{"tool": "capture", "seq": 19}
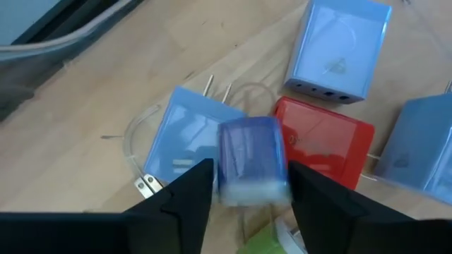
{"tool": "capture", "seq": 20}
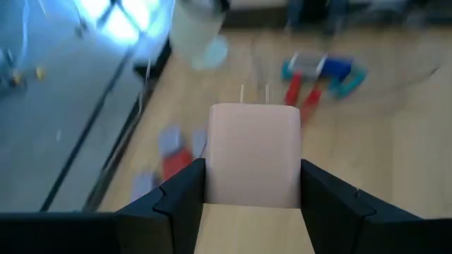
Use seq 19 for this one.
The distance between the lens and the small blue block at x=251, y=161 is 0.10 m.
